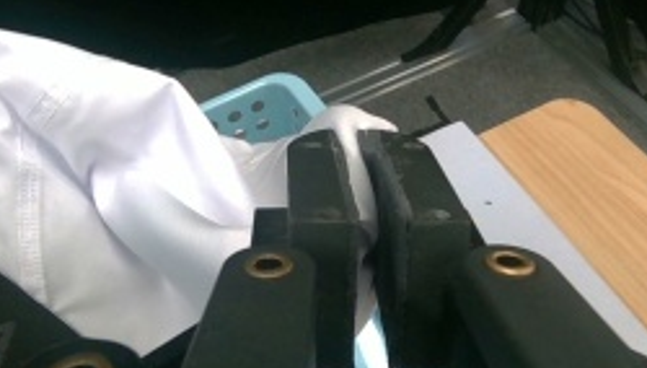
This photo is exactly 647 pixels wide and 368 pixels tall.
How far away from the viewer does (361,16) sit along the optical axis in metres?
1.36

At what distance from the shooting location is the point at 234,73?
1357mm

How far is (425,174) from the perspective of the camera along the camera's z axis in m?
0.09

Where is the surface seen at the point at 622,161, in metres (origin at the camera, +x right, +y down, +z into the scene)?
(0.211, -0.015, 0.400)

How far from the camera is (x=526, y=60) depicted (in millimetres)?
1407

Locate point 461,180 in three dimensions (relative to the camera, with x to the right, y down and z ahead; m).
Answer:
(0.092, -0.003, 0.377)

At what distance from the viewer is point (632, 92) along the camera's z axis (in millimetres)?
1318

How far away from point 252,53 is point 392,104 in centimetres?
35.2

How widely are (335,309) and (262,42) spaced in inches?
50.48

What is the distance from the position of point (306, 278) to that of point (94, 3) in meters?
1.16

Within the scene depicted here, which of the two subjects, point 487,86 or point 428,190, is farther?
point 487,86

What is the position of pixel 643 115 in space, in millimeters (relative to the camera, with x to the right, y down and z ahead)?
(719, -154, 1277)

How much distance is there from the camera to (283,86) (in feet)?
1.07

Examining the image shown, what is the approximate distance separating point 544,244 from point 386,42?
3.950ft

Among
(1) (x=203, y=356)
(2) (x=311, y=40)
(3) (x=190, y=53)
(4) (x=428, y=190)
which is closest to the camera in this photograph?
(1) (x=203, y=356)

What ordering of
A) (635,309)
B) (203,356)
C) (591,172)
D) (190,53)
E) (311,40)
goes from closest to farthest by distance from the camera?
(203,356), (635,309), (591,172), (190,53), (311,40)

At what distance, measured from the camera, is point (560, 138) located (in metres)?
0.42

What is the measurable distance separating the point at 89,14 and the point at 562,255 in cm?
103.7

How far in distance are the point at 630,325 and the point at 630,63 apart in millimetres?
1168

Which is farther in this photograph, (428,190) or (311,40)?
(311,40)

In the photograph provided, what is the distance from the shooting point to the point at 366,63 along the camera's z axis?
4.714 ft

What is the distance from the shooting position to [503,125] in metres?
0.43

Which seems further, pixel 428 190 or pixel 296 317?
pixel 428 190
